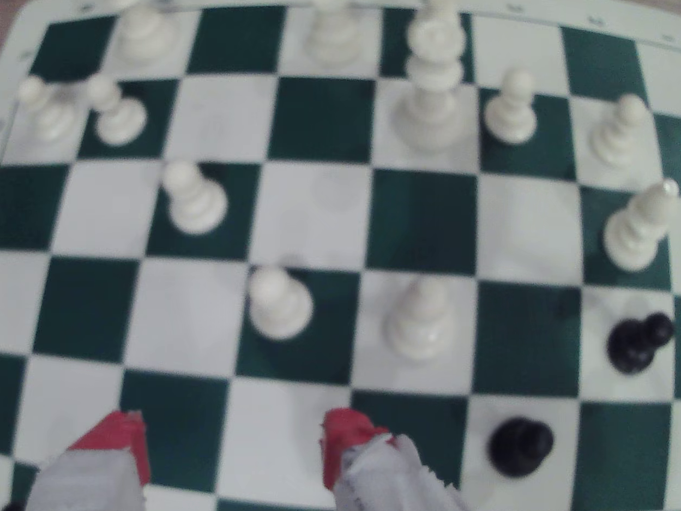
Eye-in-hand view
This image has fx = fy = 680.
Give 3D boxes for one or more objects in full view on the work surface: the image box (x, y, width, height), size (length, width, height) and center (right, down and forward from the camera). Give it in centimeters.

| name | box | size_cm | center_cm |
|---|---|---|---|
| white chess knight | [393, 11, 73, 142] | [2.4, 2.0, 5.2] | [3.1, -5.3, 21.0] |
| white chess knight | [17, 75, 59, 66] | [1.4, 1.3, 3.0] | [-11.2, -5.8, 23.5] |

